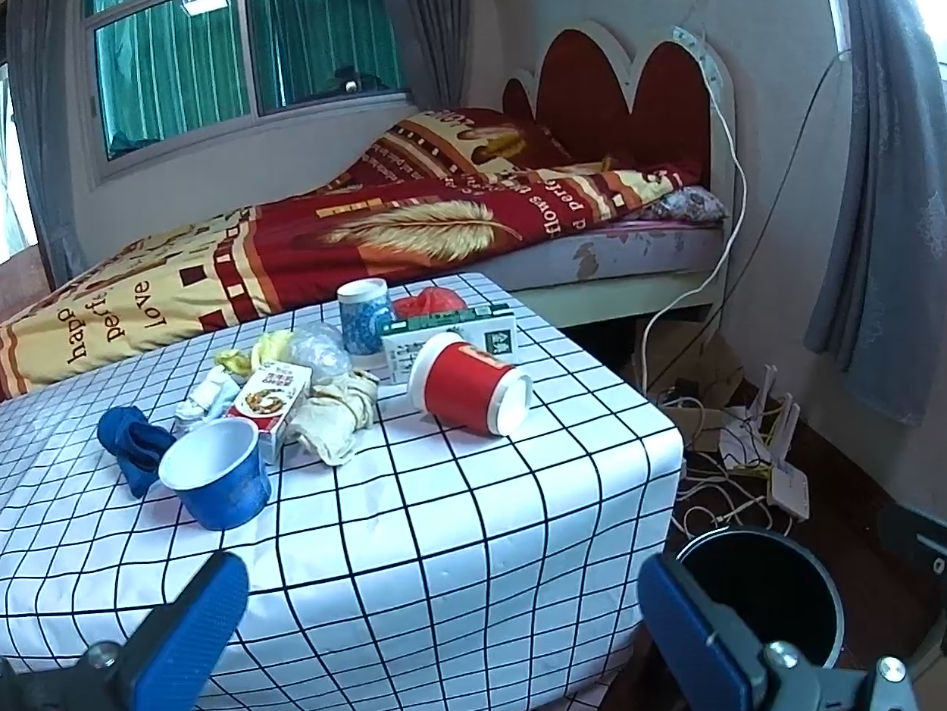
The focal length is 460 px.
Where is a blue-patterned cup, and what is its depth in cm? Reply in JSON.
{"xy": [363, 314], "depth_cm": 46.4}
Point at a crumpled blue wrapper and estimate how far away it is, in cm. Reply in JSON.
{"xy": [129, 437], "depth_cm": 35.0}
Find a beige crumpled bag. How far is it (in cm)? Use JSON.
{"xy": [334, 418], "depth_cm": 36.2}
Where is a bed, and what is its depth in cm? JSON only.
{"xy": [376, 239], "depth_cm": 75.1}
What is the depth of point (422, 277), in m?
0.78
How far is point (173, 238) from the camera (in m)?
1.40
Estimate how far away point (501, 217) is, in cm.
79.1
